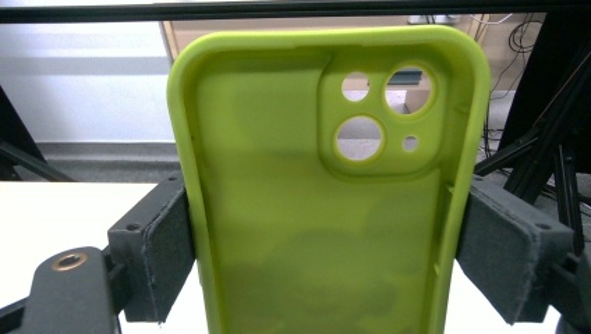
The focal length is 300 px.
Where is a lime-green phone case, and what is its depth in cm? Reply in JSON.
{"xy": [326, 230], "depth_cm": 8.5}
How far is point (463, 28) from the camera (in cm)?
110.9
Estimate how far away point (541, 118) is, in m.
0.99
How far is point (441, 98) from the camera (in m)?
0.07
